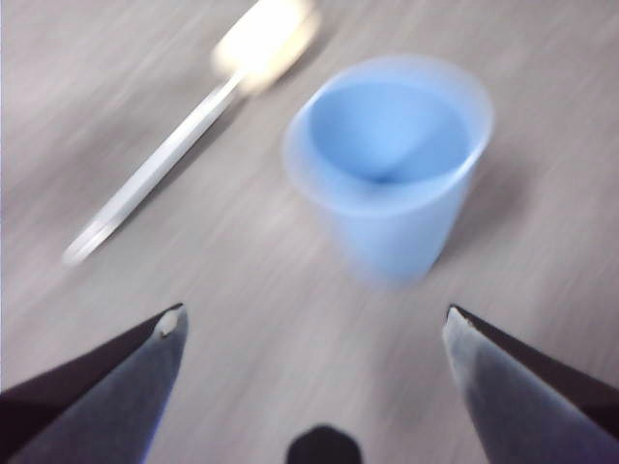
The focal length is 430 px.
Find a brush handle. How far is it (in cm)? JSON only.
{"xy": [119, 207], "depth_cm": 31.3}
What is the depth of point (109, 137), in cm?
37.5
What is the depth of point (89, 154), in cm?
36.8
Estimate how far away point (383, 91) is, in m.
0.215
